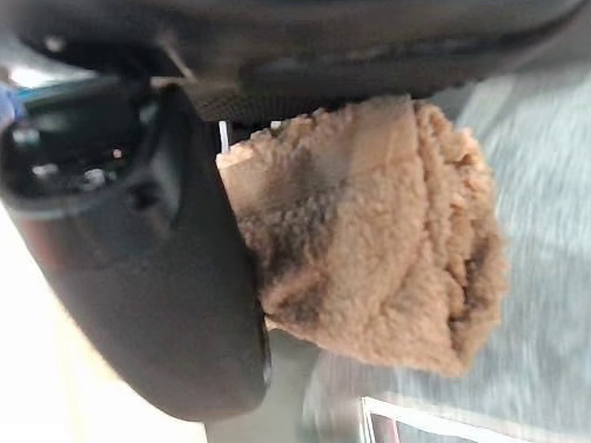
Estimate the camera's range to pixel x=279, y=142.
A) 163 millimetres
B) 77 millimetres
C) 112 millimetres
B)
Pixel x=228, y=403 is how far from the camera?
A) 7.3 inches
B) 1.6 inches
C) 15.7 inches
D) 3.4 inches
D)
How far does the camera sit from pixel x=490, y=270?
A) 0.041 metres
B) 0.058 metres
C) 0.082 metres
C)
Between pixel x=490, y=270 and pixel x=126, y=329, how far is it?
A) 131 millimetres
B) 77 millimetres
B)
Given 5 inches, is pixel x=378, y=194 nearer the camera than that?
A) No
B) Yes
B)
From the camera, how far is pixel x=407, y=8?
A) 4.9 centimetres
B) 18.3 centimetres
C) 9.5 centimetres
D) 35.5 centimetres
A)
